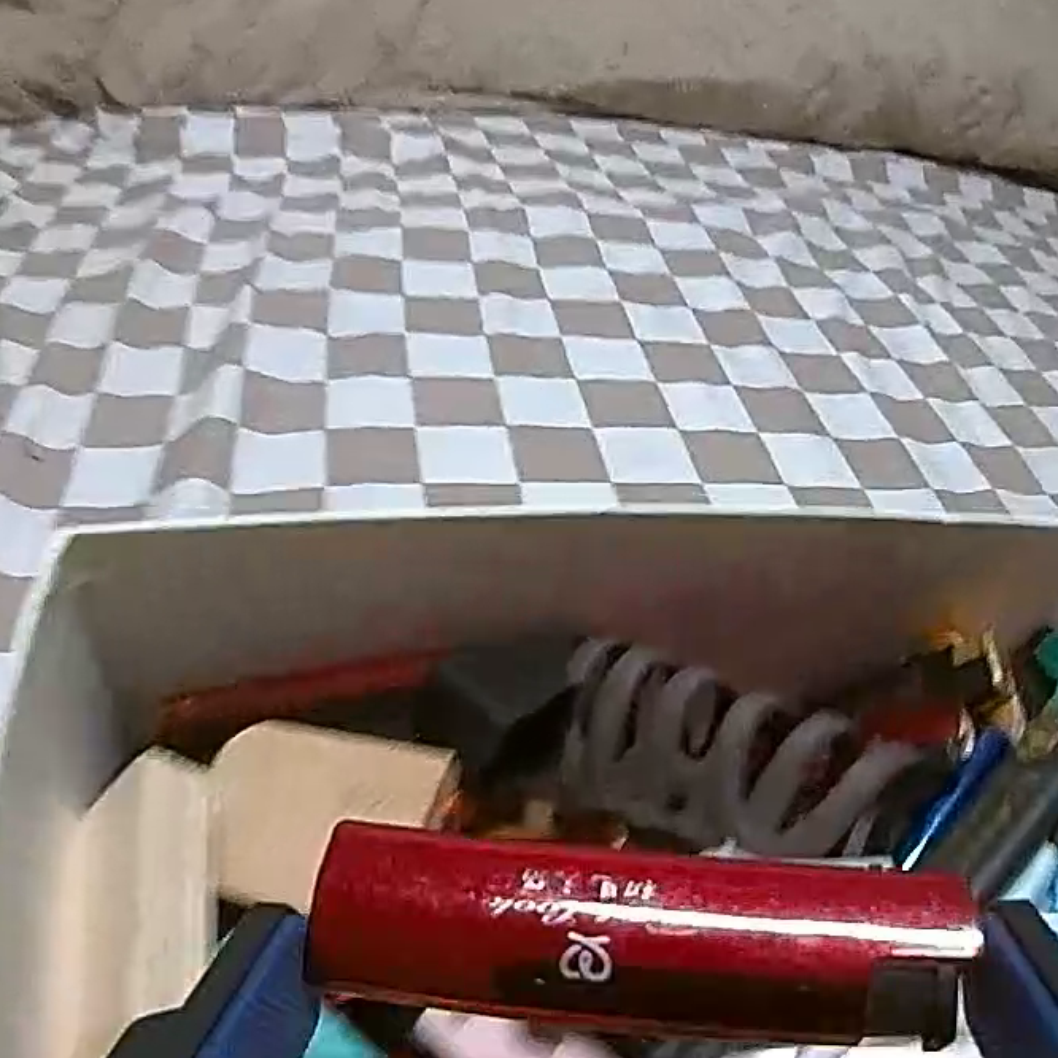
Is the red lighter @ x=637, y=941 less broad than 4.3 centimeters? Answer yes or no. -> yes
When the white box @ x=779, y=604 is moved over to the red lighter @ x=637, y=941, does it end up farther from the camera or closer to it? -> closer
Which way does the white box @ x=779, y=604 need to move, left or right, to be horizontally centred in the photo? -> left
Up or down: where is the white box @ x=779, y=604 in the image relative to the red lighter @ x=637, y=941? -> up
